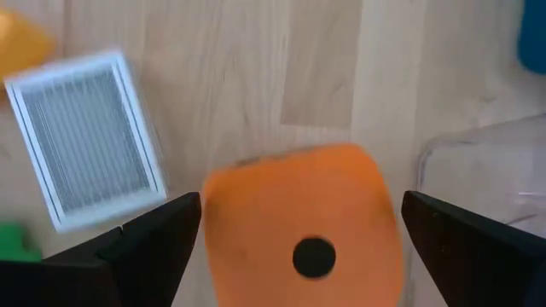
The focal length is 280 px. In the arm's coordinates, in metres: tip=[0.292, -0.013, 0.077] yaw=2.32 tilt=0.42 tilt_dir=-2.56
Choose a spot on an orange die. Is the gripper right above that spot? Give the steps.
Orange die: pixel (304, 230)
Where the gripper would land: (299, 200)
Error right in the image ≈ 0.002 m
Error up in the image ≈ -0.011 m
Image right, in the arm's axes = (cos(yaw), sin(yaw)) = (cos(2.32), sin(2.32)) = (-0.681, 0.732)
Image up, in the arm's axes = (-sin(yaw), cos(yaw)) = (-0.732, -0.681)
Move = error right × image right + error up × image up = 0.002 × (-0.681, 0.732) + (-0.011) × (-0.732, -0.681) = (0.007, 0.009) m
Goal = tip + move = (0.292, -0.013) + (0.007, 0.009) = (0.299, -0.004) m
Length of the move = √(0.007² + 0.009²) = 0.011 m
Lined up (within 0.02 m)? 0.011 < 0.02, so yes
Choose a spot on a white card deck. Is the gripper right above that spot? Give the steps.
White card deck: pixel (85, 149)
Where the gripper would land: (299, 200)
Error right in the image ≈ -0.114 m
Error up in the image ≈ 0.024 m
Image right, in the arm's axes = (cos(yaw), sin(yaw)) = (cos(2.32), sin(2.32)) = (-0.681, 0.732)
Image up, in the arm's axes = (-sin(yaw), cos(yaw)) = (-0.732, -0.681)
Move = error right × image right + error up × image up = -0.114 × (-0.681, 0.732) + 0.024 × (-0.732, -0.681) = (0.060, -0.100) m
Goal = tip + move = (0.292, -0.013) + (0.060, -0.100) = (0.352, -0.113) m
Length of the move = √(0.060² + (-0.100)²) = 0.117 m
Lined up (within 0.02 m)? 0.117 ≥ 0.02, so no
